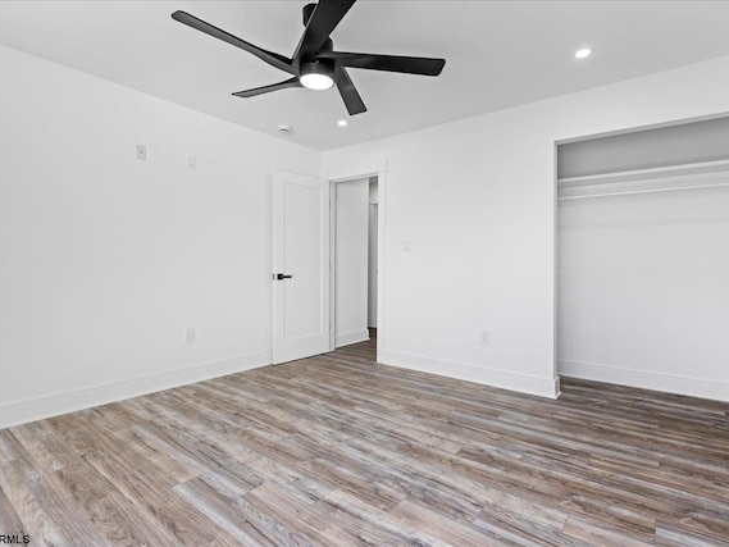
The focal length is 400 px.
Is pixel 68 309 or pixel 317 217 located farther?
pixel 317 217

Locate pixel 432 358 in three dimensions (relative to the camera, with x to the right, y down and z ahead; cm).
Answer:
(71, 88, 413)

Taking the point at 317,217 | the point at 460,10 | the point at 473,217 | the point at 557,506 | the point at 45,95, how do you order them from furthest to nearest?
1. the point at 317,217
2. the point at 473,217
3. the point at 45,95
4. the point at 460,10
5. the point at 557,506

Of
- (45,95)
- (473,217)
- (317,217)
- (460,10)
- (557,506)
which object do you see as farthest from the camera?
(317,217)

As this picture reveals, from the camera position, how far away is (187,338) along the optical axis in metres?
3.82

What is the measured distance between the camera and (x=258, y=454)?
2387 millimetres

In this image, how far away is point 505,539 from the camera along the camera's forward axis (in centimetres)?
161

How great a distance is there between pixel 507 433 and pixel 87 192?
11.6 feet

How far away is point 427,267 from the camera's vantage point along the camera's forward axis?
4.18 metres

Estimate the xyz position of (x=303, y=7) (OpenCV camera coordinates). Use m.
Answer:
(-0.33, -1.45, 2.20)

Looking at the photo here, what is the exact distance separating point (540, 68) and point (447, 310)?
225 cm

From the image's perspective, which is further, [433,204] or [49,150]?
[433,204]

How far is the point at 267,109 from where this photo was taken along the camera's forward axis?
3.73 m

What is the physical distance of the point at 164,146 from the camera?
3630mm

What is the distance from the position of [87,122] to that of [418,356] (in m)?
3.55

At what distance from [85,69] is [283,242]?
86.8 inches

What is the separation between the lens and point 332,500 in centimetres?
191

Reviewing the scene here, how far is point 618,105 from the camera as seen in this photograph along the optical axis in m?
3.04

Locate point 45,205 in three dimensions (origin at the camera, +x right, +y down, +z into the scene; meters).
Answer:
(-2.28, -0.49, 2.97)

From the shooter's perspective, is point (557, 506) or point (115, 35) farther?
point (115, 35)

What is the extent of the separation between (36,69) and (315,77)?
217 cm

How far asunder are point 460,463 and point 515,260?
6.45ft

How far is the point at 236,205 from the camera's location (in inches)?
165
